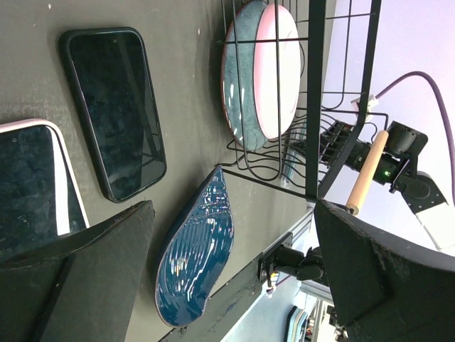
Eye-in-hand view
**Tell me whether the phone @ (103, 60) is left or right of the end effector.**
Left, I think.

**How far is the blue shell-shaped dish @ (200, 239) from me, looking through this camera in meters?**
Roughly 0.374 meters from the viewpoint.

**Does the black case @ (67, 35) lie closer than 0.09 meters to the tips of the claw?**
no

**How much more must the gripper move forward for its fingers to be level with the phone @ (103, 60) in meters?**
0.130 meters ahead.

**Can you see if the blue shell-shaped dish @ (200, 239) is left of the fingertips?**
yes

